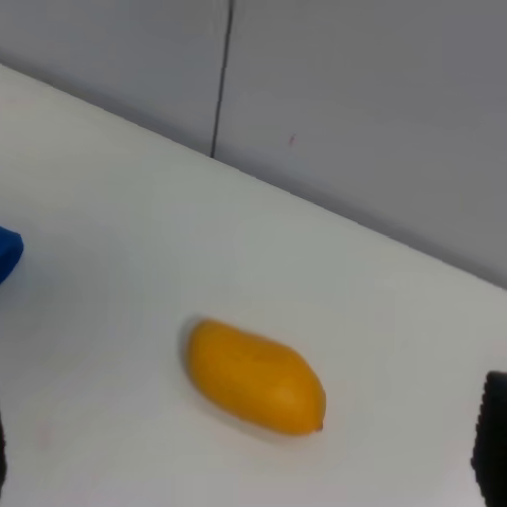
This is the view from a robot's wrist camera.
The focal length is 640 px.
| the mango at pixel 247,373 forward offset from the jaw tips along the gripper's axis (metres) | 0.308 |
